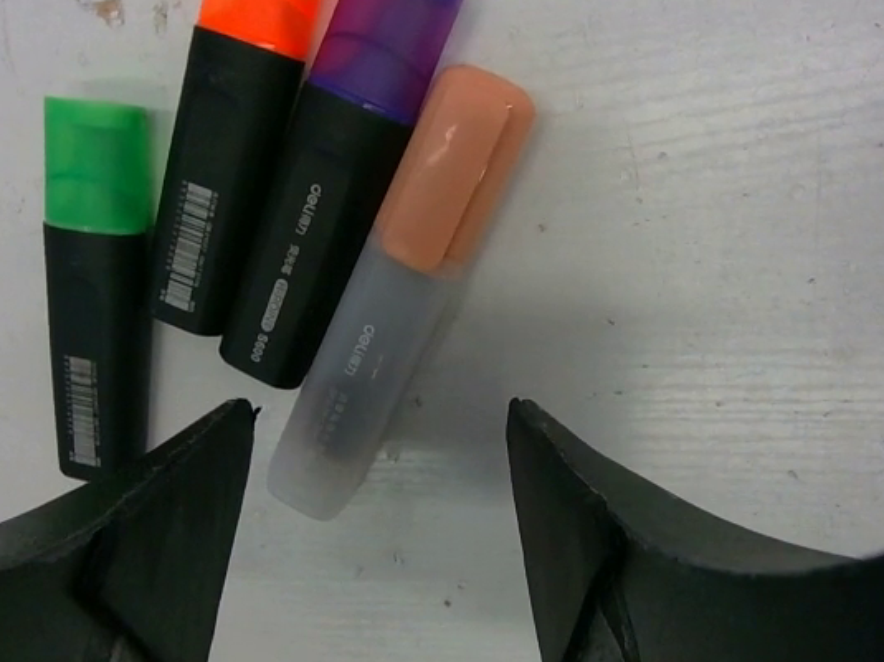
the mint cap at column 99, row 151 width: 2.5 centimetres
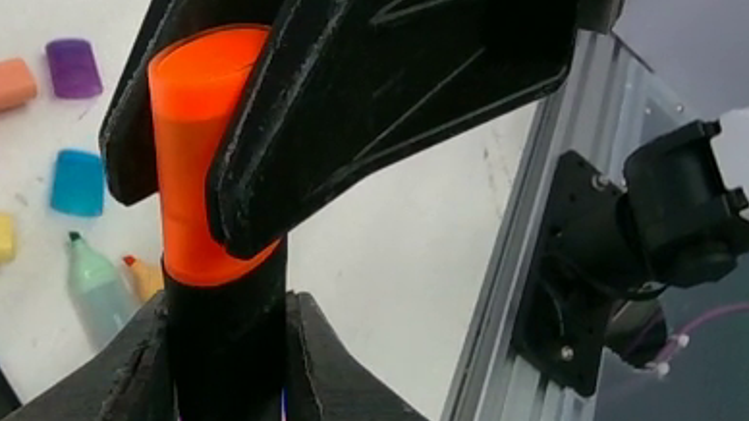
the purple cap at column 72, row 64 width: 2.5 centimetres
